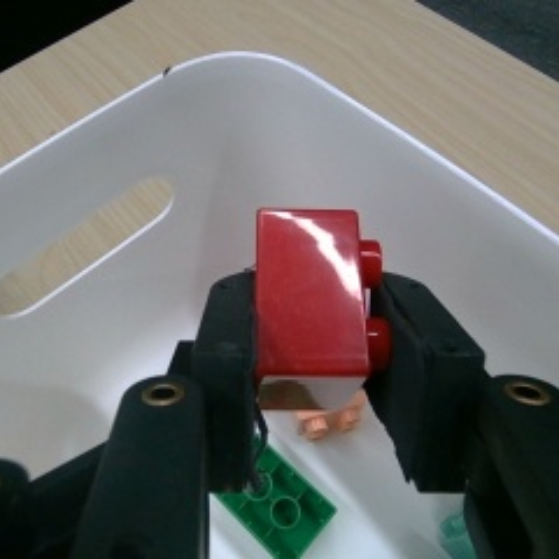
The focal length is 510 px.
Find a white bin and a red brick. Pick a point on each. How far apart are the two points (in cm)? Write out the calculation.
White bin: pixel (476, 245), depth ≈ 15.6 cm
Red brick: pixel (308, 289), depth ≈ 9.4 cm
Gap in the image plane ≈ 5.8 cm
Depth gap = 15.6 - 9.4 = 6.2 cm
Distance = √(gap in the image plane² + depth gap²) = √(5.8² + 6.2²) = 8.5 cm
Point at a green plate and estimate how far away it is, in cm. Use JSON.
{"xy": [278, 508], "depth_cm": 21.6}
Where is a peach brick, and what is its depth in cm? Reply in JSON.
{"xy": [324, 422], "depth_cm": 24.2}
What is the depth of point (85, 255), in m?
0.317
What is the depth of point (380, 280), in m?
0.103
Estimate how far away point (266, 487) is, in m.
0.219
